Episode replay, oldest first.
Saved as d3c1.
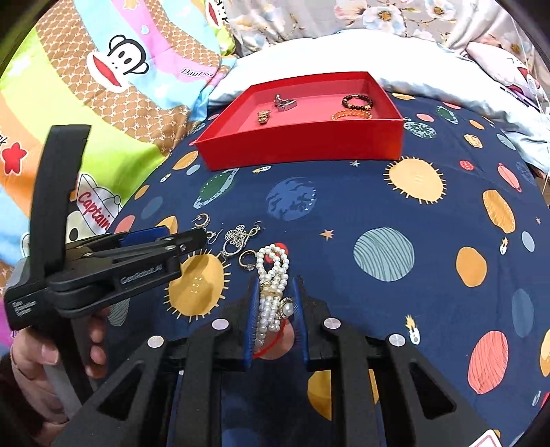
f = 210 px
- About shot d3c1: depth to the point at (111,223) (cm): 29.4
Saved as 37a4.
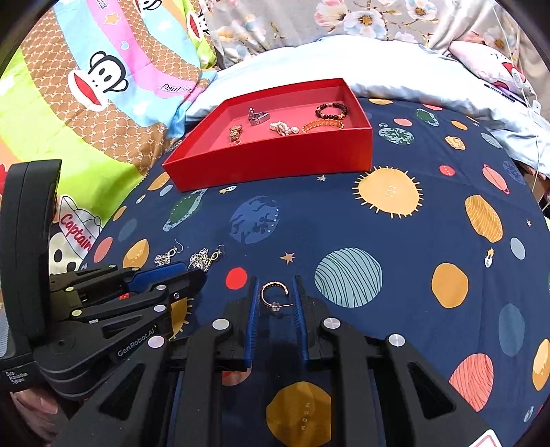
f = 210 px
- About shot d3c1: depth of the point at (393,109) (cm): 18.4
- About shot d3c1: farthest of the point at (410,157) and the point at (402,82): point at (402,82)
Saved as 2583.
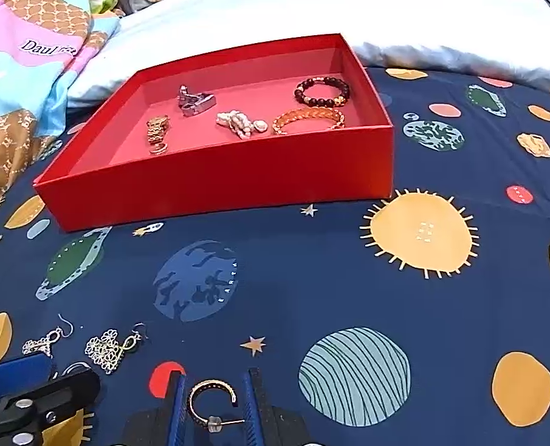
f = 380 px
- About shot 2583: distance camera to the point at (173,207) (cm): 24.1
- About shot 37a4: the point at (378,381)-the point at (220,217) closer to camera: point at (378,381)
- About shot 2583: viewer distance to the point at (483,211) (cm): 21.2
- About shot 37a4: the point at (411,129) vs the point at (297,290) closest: point at (297,290)
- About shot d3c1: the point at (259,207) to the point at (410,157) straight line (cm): 18.0
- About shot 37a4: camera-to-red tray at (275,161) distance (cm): 20.9
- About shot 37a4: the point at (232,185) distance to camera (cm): 24.3
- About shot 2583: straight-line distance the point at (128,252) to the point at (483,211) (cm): 22.9
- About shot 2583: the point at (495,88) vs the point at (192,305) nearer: point at (192,305)
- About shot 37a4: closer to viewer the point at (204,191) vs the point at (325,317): point at (325,317)
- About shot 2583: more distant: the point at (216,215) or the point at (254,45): point at (254,45)
